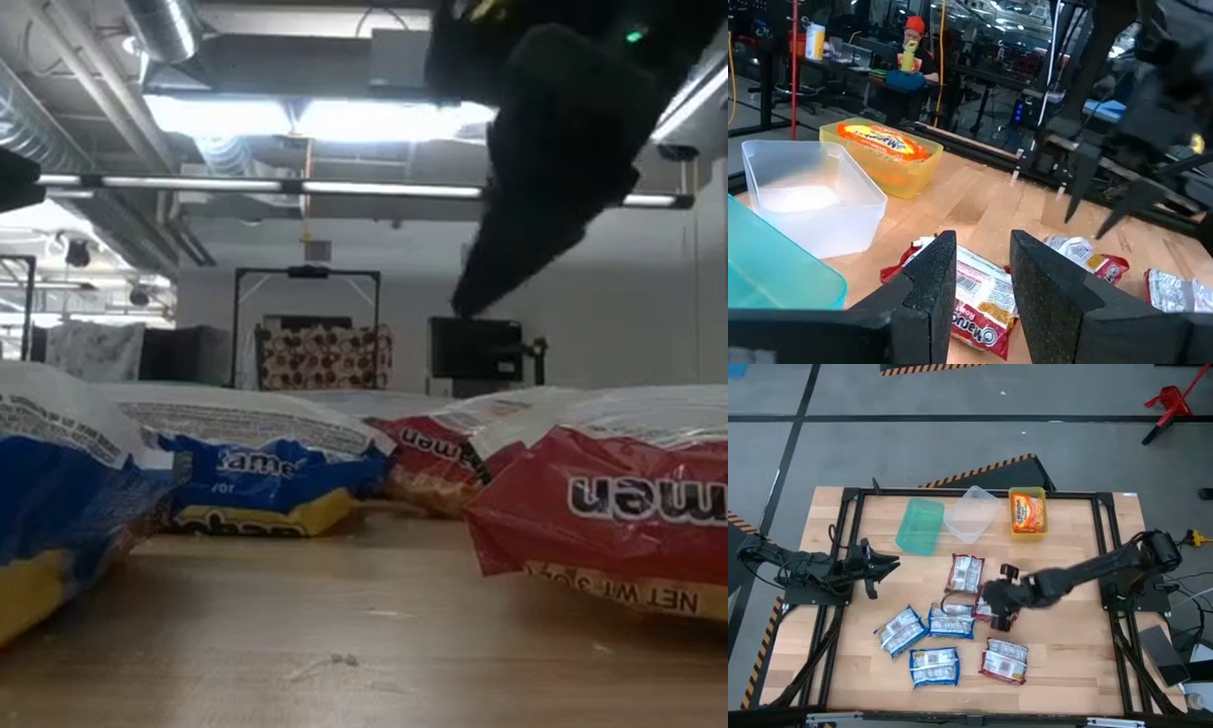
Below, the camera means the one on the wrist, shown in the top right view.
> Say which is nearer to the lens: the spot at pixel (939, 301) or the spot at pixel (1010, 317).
the spot at pixel (939, 301)
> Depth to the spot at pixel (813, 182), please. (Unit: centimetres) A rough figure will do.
47 cm
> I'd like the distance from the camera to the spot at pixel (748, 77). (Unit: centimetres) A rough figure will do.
331 cm
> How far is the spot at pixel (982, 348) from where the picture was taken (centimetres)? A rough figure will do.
28 cm
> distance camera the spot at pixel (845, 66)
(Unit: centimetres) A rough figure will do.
208 cm
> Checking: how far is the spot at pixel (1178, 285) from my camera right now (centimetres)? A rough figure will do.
41 cm
